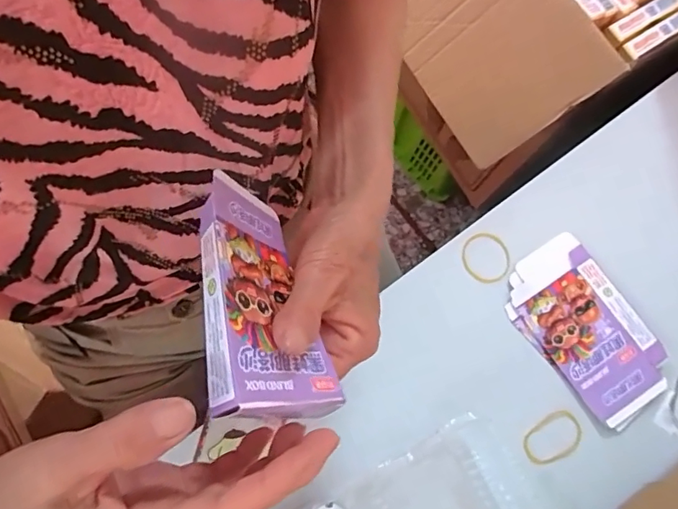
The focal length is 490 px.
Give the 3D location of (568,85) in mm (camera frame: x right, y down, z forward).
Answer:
(246, -181, 543)

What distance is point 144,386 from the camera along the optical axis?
46.7 cm

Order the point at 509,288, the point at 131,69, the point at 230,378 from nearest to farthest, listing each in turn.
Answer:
the point at 230,378
the point at 131,69
the point at 509,288

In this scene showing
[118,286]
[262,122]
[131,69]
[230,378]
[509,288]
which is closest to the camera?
[230,378]

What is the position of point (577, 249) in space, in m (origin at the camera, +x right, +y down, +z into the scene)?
(0.212, -0.004, 0.448)

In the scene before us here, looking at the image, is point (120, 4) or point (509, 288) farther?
point (509, 288)

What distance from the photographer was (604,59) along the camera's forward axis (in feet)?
1.73

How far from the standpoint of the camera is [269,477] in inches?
7.70

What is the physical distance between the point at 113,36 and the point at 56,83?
0.03m

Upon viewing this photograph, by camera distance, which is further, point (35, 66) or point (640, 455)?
point (640, 455)

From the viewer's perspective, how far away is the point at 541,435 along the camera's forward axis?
407mm

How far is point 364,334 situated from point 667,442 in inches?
12.40

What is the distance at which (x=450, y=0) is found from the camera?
0.58 meters

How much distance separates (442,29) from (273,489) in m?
0.56

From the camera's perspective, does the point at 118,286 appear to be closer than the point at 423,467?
Yes

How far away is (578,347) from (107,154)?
0.39m

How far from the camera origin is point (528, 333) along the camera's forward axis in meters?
0.43

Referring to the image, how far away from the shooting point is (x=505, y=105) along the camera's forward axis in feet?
1.90

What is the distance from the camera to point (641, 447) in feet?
1.35

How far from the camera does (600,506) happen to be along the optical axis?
1.326 ft

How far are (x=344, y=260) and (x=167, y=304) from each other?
159mm

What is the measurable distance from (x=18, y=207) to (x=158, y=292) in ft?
0.43

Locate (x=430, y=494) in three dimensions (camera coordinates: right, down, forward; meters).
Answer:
(0.072, 0.190, 0.390)
